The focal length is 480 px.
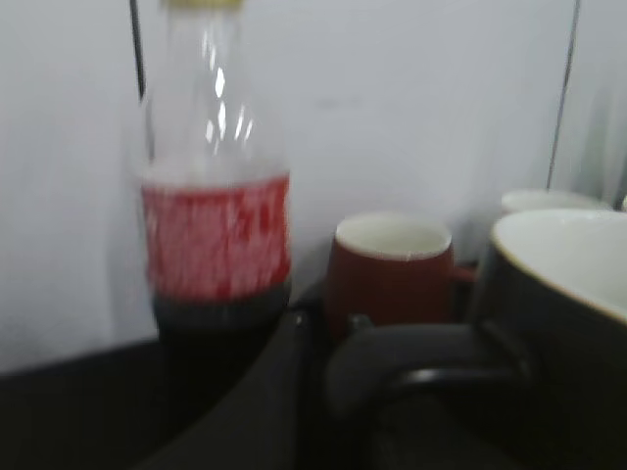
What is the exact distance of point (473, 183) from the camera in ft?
1.493

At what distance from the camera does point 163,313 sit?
0.603ft

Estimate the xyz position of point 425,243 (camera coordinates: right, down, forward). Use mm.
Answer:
(77, 17, 332)

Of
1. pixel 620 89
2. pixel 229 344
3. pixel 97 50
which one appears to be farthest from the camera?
pixel 620 89

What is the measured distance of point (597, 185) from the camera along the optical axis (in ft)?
1.815

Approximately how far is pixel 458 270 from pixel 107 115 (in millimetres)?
235

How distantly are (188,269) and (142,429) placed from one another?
12.9cm

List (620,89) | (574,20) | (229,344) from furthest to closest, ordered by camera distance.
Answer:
(620,89), (574,20), (229,344)

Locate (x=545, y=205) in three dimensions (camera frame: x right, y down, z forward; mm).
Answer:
(195, -12, 410)

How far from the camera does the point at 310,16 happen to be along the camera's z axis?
1.088ft

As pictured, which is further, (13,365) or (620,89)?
(620,89)

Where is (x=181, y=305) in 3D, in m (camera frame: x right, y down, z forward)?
(-0.048, 0.032, 0.177)

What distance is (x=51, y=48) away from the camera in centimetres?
26.9

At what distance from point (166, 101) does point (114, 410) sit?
0.182 metres

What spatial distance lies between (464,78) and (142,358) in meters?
0.334

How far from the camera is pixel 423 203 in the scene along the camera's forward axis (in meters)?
0.430

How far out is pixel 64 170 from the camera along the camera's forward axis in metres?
0.288

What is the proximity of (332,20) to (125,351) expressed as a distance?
265 millimetres

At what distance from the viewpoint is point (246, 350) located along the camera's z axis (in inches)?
7.32

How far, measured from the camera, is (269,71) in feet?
1.077

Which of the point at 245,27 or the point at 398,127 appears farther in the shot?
the point at 398,127

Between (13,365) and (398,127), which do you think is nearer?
(13,365)

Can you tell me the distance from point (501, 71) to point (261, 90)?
0.232 meters
